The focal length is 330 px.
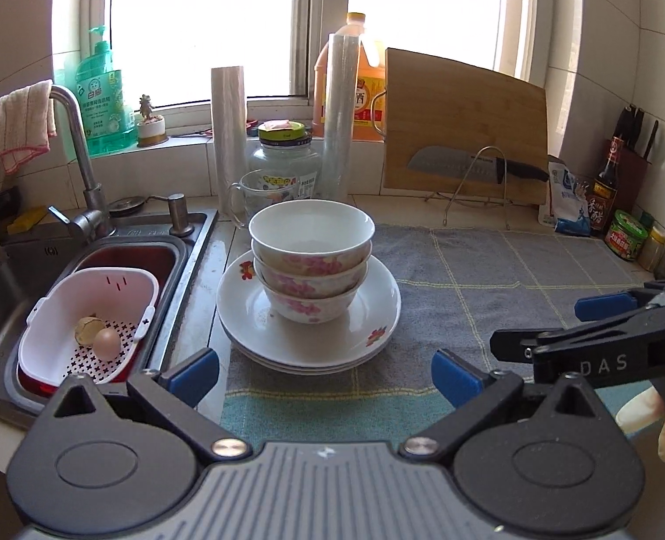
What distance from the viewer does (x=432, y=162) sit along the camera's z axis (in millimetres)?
518

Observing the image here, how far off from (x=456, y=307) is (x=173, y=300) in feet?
1.121

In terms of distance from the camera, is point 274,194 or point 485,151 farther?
point 485,151

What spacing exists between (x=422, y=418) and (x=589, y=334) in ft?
0.617

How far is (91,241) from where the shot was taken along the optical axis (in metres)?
0.453

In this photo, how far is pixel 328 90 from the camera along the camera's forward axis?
45.9 centimetres

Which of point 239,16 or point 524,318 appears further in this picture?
point 239,16

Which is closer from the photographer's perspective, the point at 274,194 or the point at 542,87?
the point at 274,194

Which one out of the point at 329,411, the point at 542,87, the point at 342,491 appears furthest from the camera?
the point at 542,87

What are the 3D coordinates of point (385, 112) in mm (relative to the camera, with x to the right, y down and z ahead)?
(89, -261, 496)

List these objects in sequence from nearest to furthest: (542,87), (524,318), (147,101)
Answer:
(524,318) → (147,101) → (542,87)

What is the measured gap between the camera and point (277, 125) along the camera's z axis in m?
0.462

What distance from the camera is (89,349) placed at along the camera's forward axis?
364 mm

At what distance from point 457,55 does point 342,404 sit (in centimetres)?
77.2

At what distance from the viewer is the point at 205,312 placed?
13.86 inches

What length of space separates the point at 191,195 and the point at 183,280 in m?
0.279

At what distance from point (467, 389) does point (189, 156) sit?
60.4 cm

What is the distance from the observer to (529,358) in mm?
137

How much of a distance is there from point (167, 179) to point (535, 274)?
0.681m

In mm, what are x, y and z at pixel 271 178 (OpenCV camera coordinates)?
(-92, -137, 473)

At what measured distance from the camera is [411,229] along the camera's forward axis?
521mm

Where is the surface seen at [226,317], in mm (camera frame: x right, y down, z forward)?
(-97, 43, 286)

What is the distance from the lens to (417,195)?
0.648 m
